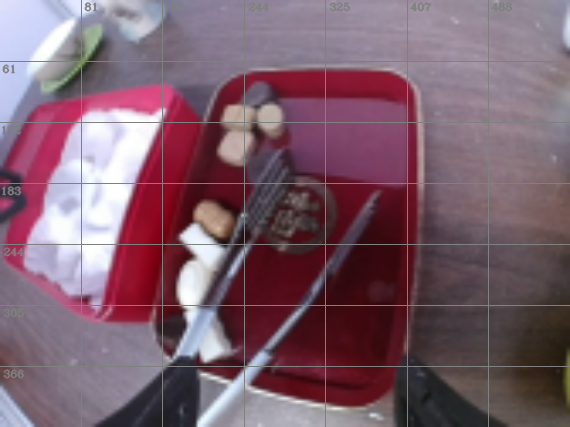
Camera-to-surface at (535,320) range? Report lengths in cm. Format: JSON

{"result_cm": 14.7}

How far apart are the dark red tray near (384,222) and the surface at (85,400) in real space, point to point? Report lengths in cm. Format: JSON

{"result_cm": 30.8}

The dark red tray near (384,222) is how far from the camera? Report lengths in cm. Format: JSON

{"result_cm": 19.3}

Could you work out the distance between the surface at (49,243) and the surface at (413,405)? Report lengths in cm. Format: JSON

{"result_cm": 34.2}

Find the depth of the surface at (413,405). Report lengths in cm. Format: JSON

{"result_cm": 7.3}

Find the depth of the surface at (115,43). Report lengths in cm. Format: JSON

{"result_cm": 37.5}

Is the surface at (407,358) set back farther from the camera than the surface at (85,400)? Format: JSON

{"result": false}

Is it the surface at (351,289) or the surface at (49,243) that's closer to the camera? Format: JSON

{"result": "surface at (351,289)"}

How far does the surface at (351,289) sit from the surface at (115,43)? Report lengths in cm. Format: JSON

{"result_cm": 48.8}

